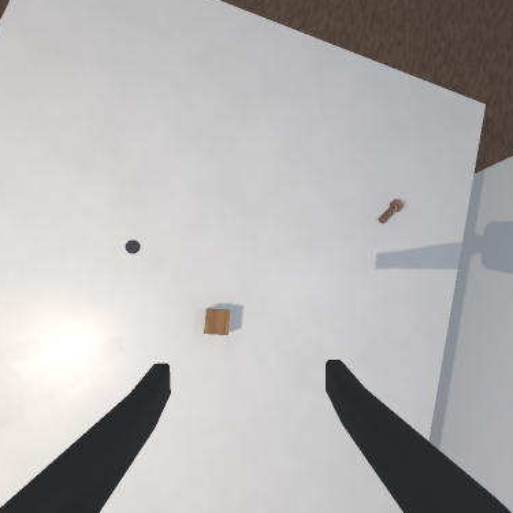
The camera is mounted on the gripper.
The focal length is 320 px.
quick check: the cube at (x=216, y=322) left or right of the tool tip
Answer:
Relative to the end effector, the cube at (x=216, y=322) falls on the left.
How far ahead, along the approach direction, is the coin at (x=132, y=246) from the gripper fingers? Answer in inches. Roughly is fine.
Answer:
Projected onto the approach axis, the distance from the fingertips to the coin at (x=132, y=246) comes to 12 inches.
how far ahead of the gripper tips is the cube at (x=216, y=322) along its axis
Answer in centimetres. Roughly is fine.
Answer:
Looking down the gripper's axis, the fingertips are behind the cube at (x=216, y=322) by 26 centimetres.
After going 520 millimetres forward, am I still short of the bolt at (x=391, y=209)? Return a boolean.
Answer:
false
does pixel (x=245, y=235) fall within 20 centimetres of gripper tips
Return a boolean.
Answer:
false
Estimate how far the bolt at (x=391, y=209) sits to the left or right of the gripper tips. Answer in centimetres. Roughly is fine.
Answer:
The horizontal offset in the image from the tool tip to the bolt at (x=391, y=209) is 22 centimetres right.
